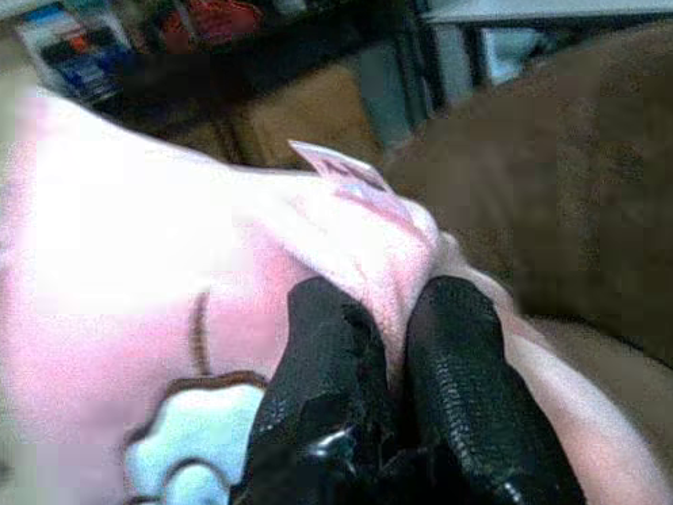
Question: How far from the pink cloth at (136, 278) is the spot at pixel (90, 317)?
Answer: 14 mm

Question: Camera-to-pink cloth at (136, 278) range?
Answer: 123 mm

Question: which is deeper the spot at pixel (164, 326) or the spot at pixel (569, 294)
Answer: the spot at pixel (569, 294)

